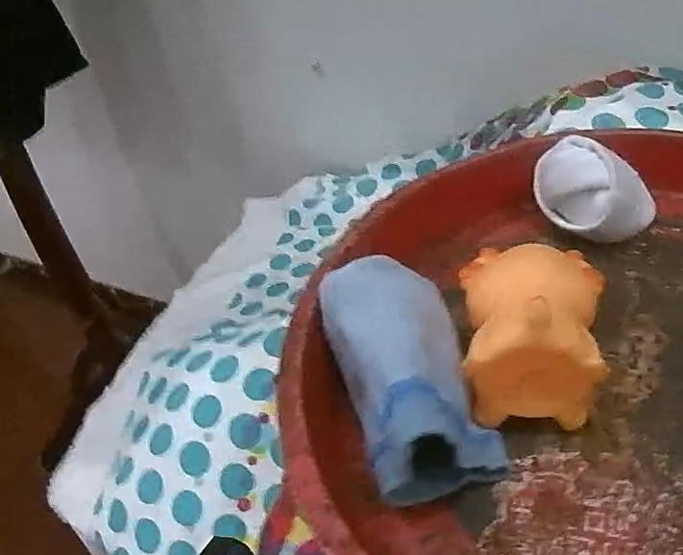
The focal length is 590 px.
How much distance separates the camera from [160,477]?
39.5cm

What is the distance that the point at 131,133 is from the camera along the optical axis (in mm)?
985

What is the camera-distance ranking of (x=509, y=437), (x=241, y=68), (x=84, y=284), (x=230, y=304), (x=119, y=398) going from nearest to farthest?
1. (x=509, y=437)
2. (x=119, y=398)
3. (x=230, y=304)
4. (x=241, y=68)
5. (x=84, y=284)

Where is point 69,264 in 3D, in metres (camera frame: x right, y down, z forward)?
(-0.477, -0.038, 0.955)

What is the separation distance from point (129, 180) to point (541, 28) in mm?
821

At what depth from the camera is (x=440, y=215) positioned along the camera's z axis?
12.18 inches

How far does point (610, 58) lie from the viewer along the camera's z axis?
478 millimetres

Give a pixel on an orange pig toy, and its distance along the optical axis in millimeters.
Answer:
(532,341), 184 millimeters

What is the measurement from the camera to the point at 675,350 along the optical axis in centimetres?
22.1

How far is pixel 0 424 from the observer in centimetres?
130.3

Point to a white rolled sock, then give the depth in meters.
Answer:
(590,187), 0.274 meters

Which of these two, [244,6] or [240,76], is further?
[240,76]

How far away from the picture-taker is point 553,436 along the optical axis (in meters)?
0.203

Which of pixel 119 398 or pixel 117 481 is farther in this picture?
pixel 119 398

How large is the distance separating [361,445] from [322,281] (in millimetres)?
65

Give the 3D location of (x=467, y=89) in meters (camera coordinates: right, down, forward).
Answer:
(0.121, -0.198, 0.589)

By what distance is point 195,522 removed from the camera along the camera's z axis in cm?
37.3

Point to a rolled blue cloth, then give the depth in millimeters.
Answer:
(398,374), 181 millimeters

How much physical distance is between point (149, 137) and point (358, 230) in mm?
799

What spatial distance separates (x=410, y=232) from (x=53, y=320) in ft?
5.115
